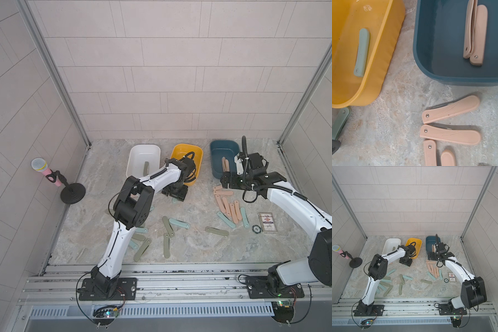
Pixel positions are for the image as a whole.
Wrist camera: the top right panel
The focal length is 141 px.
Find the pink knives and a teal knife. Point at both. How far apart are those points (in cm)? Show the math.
Pink knives: pixel (450, 135), depth ≈ 23.2 cm
Teal knife: pixel (340, 121), depth ≈ 29.3 cm
Gap across the image ≈ 22.2 cm
Depth gap = 29.3 - 23.2 = 6.1 cm
Straight-line distance = √(gap across the image² + depth gap²) = √(22.2² + 6.1²) = 23.0 cm
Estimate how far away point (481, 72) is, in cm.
23.9
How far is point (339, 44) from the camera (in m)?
0.318
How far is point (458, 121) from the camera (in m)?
0.241
